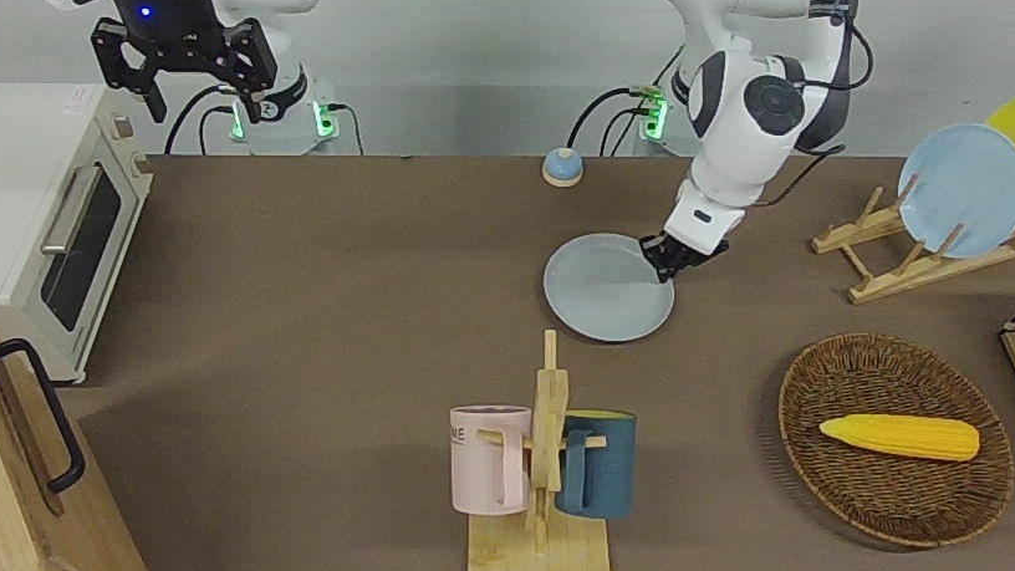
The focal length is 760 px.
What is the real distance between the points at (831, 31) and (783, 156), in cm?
17.7
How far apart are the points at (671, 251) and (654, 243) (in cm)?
2.9
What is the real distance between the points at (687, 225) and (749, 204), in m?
0.078
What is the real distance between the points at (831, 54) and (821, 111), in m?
0.068
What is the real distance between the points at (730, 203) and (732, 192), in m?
0.020
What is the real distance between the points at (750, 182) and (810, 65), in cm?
16.8
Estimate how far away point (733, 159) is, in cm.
83.8
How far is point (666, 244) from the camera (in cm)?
100.7
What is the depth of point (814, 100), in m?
0.876
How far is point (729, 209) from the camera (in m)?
0.898
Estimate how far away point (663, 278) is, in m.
1.093
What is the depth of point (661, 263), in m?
1.047
